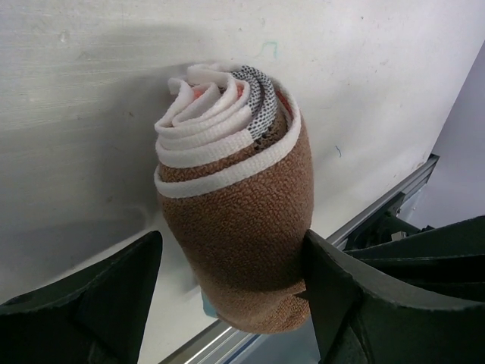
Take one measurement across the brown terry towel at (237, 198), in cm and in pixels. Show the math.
Physical size ≈ 6.2 cm
Edges: (159, 198), (312, 198)
Size in the image = 312 - 159 = 153 px
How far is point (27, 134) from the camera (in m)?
0.10
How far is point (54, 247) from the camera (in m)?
0.12
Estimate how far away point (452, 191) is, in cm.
68.7
